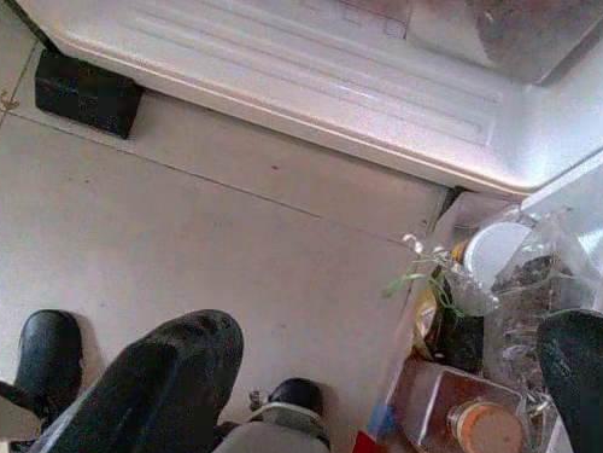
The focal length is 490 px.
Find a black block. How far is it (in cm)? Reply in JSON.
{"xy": [87, 91], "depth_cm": 58.7}
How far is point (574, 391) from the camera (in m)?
0.091
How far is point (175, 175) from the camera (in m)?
0.627
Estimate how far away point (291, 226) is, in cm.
63.3
